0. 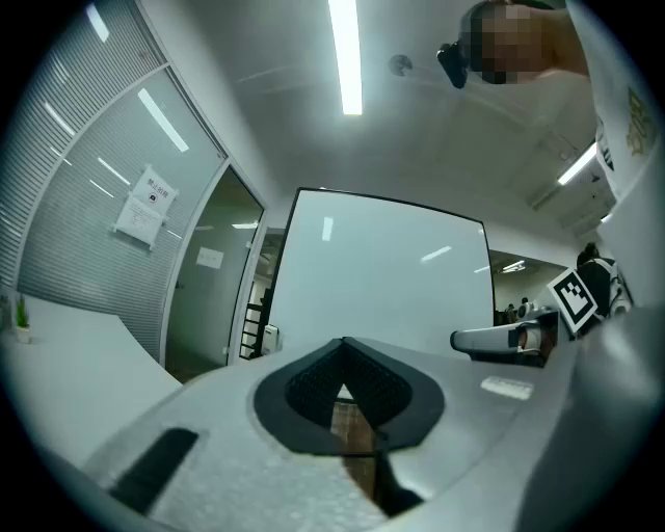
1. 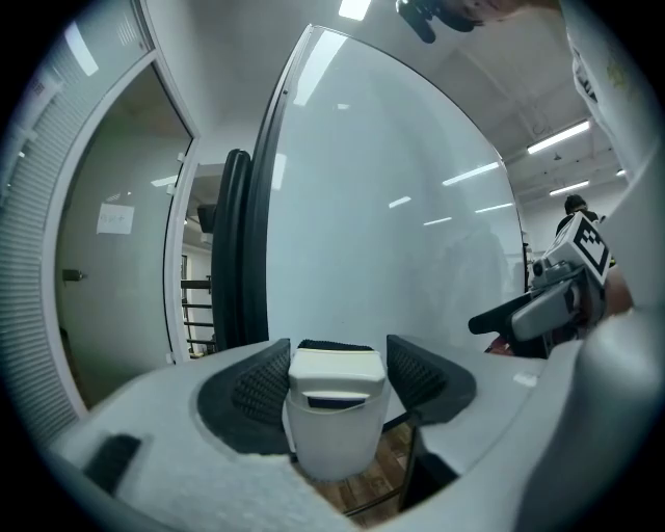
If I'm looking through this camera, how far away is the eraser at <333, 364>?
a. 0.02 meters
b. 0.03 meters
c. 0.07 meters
c.

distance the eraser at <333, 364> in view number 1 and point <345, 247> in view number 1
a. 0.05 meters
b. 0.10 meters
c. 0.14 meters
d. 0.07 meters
b.

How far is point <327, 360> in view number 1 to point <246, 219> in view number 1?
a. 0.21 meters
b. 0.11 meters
b.

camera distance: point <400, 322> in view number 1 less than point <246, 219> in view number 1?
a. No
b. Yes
a.

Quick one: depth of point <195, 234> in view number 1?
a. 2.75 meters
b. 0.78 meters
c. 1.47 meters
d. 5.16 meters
a.

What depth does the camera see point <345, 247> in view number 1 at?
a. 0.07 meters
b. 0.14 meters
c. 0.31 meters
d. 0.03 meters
b.

